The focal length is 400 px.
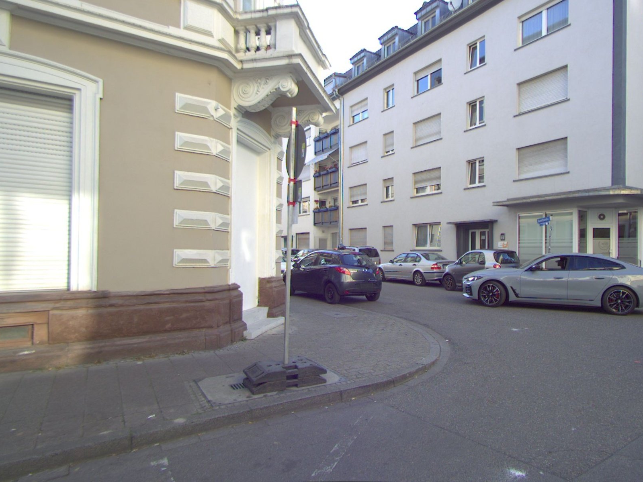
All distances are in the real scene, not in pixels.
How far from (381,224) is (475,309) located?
15242 millimetres

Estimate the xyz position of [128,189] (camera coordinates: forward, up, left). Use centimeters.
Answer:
(555, 66, 259)

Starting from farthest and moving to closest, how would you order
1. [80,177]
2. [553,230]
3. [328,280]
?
[553,230], [328,280], [80,177]

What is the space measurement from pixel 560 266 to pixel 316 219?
76.8 feet

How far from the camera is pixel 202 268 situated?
5982 mm

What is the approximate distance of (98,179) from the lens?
5384 mm

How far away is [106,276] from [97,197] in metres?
1.00

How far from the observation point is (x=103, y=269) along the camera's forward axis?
5388 millimetres

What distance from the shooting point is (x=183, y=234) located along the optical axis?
5.89m

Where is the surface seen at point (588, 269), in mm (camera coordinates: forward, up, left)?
(9373, -679, -6634)

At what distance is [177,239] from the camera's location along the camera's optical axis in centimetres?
584

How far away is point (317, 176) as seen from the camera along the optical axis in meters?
31.0

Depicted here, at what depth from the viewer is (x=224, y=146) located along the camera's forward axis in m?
6.33

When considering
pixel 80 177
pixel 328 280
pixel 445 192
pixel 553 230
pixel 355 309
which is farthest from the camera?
pixel 445 192

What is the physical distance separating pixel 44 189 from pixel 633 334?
9.42 metres

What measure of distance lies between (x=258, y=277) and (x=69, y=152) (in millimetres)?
3801

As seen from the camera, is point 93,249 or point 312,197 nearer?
point 93,249

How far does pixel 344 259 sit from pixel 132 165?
24.7 ft

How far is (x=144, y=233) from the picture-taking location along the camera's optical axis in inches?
223

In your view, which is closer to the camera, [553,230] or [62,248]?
[62,248]

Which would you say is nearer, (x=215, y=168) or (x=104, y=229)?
(x=104, y=229)

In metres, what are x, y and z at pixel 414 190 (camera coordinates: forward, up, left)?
(23.10, 2.89, -5.52)

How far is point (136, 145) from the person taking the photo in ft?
18.4
